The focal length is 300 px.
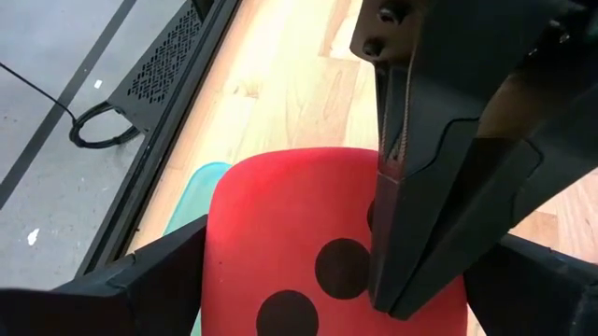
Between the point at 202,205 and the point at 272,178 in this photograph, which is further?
the point at 202,205

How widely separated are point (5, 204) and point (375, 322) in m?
1.556

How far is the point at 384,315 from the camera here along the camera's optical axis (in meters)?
0.081

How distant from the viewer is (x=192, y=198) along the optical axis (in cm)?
27.5

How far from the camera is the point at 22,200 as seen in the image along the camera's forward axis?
1.139 m

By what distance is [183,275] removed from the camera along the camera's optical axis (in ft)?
0.265

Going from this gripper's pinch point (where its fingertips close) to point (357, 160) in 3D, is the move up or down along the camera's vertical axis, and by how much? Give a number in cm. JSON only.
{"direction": "up", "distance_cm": 2.2}

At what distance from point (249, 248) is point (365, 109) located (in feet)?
0.807

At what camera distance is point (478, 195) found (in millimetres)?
64

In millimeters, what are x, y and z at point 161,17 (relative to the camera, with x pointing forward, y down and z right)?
(1445, -744, -675)

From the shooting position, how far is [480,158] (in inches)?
2.63

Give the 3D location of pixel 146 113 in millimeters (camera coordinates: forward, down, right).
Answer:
(719, -139, -371)

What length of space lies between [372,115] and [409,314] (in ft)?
0.784

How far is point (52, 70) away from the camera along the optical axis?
4.492 feet

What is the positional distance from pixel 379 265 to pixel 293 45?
308 mm

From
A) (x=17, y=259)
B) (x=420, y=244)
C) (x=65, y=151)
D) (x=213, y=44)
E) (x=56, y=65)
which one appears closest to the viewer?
(x=420, y=244)

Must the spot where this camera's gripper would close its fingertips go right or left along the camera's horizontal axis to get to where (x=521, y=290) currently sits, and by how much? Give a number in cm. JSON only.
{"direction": "right", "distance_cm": 4.3}

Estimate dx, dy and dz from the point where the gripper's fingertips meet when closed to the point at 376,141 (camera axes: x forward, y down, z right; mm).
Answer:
(176, -47, 60)

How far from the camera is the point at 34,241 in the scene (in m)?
1.073

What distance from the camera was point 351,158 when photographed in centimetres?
8.6

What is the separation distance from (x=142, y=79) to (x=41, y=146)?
819 millimetres

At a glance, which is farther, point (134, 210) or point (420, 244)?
point (134, 210)

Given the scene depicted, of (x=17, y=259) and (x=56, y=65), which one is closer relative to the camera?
(x=17, y=259)

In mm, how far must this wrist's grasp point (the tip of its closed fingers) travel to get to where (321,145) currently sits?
183

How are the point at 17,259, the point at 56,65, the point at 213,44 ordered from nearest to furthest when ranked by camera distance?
the point at 213,44 → the point at 17,259 → the point at 56,65

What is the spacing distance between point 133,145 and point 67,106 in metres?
0.394

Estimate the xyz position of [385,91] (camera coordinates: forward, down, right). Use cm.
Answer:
(12.9, -3.4, 3.6)
